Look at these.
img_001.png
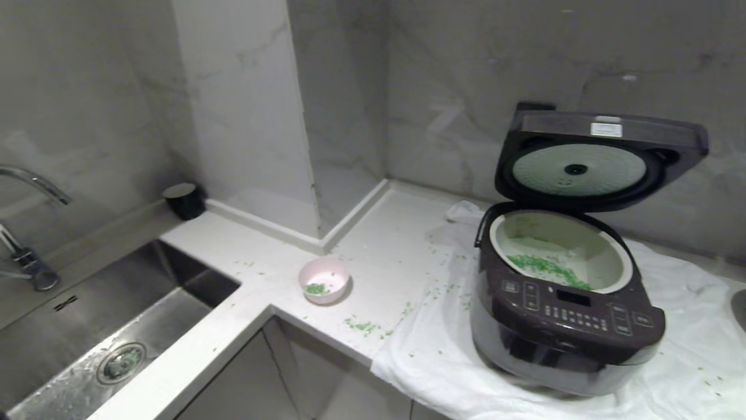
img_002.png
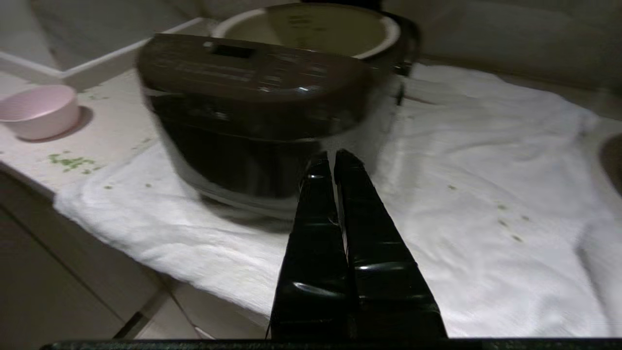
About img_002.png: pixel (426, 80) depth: 60 cm
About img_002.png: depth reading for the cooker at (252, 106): 24 cm
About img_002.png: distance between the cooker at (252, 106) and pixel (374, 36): 29 cm
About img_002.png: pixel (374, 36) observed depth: 45 cm
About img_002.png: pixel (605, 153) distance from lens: 47 cm
